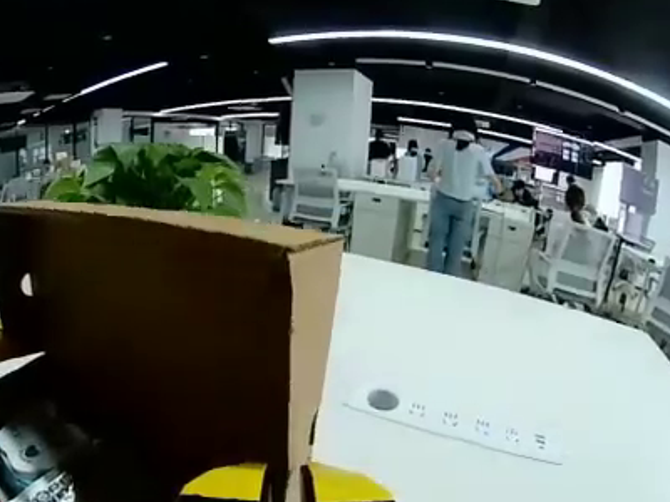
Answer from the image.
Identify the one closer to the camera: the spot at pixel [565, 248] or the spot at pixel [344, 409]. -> spot at pixel [344, 409]
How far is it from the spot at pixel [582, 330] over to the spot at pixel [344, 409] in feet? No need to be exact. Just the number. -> 2
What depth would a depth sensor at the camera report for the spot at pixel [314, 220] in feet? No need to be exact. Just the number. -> 11
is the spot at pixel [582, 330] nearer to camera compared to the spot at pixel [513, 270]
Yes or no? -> Yes.
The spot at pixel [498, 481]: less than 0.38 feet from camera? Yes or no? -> No.
